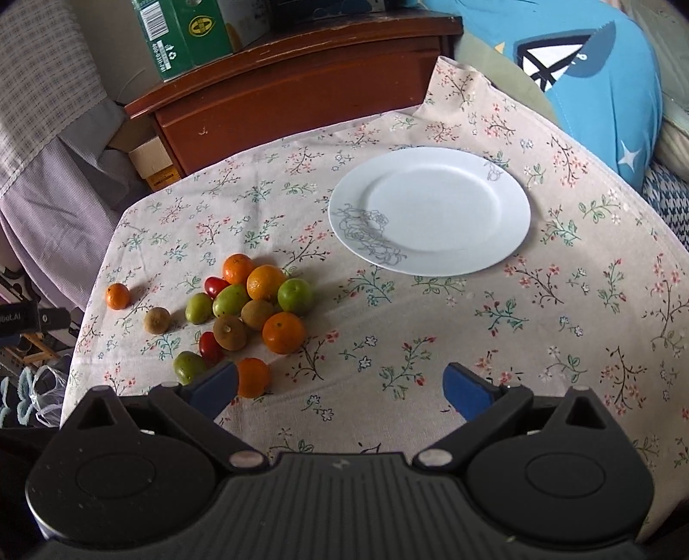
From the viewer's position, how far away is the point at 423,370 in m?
0.22

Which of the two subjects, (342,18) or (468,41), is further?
(342,18)

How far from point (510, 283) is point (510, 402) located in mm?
198

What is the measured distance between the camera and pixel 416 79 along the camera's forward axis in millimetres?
391

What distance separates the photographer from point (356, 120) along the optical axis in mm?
437

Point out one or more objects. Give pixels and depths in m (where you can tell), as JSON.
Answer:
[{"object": "empty white plate", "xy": [431, 211], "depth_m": 0.306}, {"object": "blue pillow", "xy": [594, 78]}, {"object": "orange", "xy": [254, 377], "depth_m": 0.216}]

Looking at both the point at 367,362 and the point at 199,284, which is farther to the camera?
the point at 199,284

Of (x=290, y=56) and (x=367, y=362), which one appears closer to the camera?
(x=367, y=362)

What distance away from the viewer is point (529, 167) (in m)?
0.29

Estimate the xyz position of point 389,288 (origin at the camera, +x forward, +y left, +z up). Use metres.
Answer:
(0.266, -0.041, 0.001)

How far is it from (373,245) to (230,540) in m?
0.26

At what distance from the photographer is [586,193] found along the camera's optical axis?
21.6cm

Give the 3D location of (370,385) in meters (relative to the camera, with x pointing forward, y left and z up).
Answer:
(0.218, -0.022, -0.067)

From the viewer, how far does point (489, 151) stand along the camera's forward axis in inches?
13.67

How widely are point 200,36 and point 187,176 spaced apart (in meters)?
0.24

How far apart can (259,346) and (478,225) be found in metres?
0.23

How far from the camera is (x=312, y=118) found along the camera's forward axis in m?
0.43

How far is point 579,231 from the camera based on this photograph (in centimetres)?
24.3
